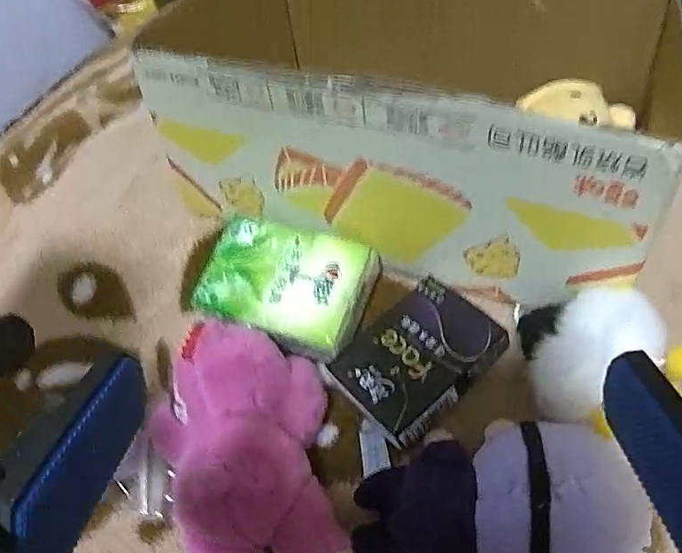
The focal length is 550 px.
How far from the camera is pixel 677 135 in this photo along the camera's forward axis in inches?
6.68

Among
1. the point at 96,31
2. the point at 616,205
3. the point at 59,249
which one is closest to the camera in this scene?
the point at 616,205

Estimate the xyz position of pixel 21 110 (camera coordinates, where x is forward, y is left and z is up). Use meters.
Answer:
(1.082, 0.758, 0.360)

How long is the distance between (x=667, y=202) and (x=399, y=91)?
0.336 feet

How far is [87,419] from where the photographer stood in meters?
0.09

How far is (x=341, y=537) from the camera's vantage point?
18.7 centimetres

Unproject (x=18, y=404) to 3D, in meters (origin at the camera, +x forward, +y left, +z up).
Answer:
(0.254, 0.174, -0.075)

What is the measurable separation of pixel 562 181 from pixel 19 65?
1239 mm

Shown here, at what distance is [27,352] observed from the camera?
0.16 m

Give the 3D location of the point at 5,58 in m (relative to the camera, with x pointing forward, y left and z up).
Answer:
(0.975, 0.756, 0.449)

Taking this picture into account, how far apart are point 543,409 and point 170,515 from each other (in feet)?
0.54

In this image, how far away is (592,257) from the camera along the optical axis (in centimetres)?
19.9

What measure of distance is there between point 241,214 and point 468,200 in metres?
0.13

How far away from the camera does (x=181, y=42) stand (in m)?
0.26

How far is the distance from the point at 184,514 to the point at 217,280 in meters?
0.11

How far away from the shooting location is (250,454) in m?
0.19

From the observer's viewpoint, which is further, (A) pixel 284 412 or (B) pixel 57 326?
(B) pixel 57 326

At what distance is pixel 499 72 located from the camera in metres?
0.30

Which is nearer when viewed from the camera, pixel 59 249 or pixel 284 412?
pixel 284 412

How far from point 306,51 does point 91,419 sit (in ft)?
1.06

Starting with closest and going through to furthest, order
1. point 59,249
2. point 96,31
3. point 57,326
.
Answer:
point 57,326 < point 59,249 < point 96,31

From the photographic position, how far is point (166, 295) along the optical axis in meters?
0.28

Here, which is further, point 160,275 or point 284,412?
point 160,275
